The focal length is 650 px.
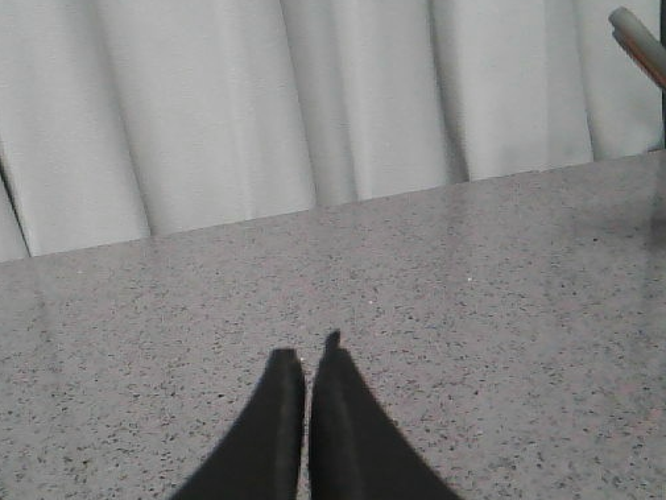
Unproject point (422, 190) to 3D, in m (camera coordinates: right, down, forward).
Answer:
(0.087, -0.058, 0.634)

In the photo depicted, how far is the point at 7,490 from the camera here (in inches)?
12.01

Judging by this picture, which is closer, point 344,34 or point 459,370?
point 459,370

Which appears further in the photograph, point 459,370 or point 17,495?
point 459,370

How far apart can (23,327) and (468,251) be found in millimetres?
324

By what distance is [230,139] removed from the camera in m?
0.590

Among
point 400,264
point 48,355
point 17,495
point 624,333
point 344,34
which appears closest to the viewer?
point 17,495

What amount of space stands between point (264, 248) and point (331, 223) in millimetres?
70

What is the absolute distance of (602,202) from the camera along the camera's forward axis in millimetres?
557

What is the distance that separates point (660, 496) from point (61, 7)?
1.694 ft

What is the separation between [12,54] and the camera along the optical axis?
0.514 m

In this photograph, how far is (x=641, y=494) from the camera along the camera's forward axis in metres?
0.268

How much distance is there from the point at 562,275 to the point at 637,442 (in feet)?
0.536

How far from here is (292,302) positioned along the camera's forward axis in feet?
1.457

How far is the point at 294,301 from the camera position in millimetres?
446

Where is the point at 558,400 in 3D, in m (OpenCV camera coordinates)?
(0.108, 0.072, 0.324)

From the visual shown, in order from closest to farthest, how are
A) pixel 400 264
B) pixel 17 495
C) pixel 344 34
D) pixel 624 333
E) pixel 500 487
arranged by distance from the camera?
pixel 500 487, pixel 17 495, pixel 624 333, pixel 400 264, pixel 344 34

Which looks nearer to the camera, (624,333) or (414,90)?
(624,333)

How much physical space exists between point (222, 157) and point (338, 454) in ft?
1.773

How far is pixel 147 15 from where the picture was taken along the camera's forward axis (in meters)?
0.555

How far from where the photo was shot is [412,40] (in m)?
0.594

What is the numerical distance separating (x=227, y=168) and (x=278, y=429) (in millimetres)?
535

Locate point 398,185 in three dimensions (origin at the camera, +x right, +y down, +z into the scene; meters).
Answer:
(0.064, -0.063, 0.634)
